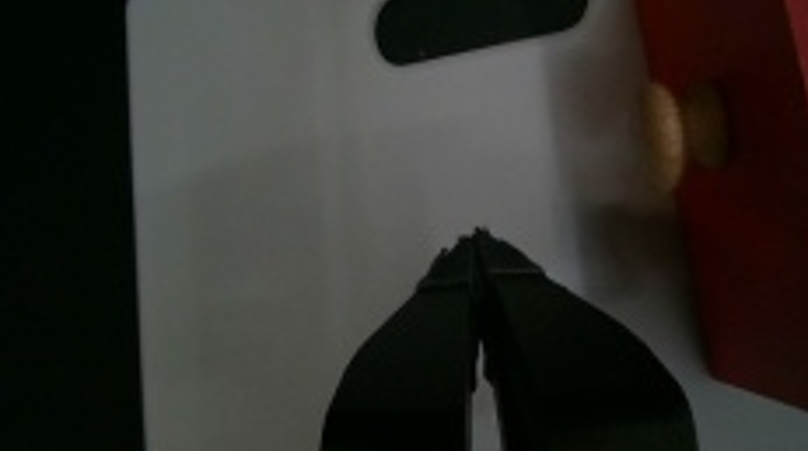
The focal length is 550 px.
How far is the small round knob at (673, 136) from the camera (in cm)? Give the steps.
Actual span ≈ 2.1 cm
Edge pixels: (645, 136), (725, 136)
Apparent span = 725 − 645 = 80 px
Depth = focal length × actual span / apparent span = 550 × 2.1 / 80 = 14.4 cm
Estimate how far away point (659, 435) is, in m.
0.072
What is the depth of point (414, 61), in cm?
21.4
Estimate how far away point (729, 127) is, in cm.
14.4
